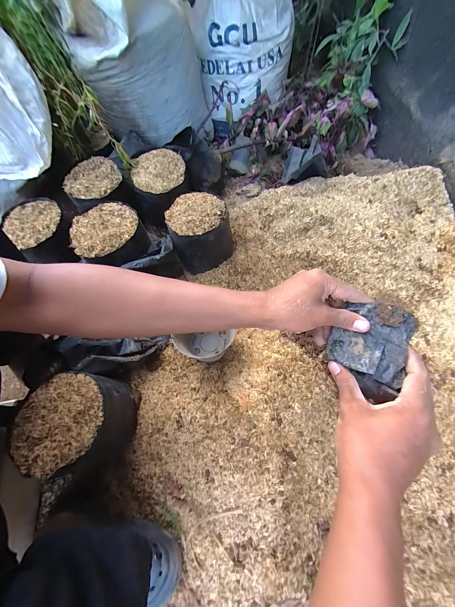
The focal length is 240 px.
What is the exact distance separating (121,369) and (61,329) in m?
0.290

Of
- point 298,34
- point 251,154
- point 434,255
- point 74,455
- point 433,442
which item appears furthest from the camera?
point 298,34

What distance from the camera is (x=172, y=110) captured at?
0.754m

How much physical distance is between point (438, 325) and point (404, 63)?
0.921 m

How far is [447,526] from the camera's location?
0.396m

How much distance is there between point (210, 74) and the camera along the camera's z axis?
85.4cm

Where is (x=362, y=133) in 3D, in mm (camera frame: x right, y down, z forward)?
(531, -669, 935)

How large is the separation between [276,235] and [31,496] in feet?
2.695

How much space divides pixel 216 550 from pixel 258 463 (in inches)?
6.65

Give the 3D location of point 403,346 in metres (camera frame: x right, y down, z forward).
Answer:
(0.198, 0.049, 0.268)

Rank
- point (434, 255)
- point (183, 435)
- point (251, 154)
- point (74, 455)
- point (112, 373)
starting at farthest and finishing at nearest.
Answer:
point (251, 154)
point (434, 255)
point (112, 373)
point (183, 435)
point (74, 455)

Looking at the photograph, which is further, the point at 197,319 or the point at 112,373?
the point at 112,373

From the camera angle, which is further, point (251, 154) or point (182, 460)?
point (251, 154)

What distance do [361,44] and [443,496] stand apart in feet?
4.349

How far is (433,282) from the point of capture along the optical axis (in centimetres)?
53.5

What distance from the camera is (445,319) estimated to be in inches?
20.25

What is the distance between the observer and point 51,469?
0.363 metres

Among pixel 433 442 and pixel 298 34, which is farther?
pixel 298 34

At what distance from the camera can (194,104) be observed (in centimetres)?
83.1

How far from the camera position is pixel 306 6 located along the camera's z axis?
3.721 feet

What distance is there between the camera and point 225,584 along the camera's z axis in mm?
401

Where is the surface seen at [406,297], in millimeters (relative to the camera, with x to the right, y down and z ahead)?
(422, -14, 558)

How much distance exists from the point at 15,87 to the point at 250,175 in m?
0.616
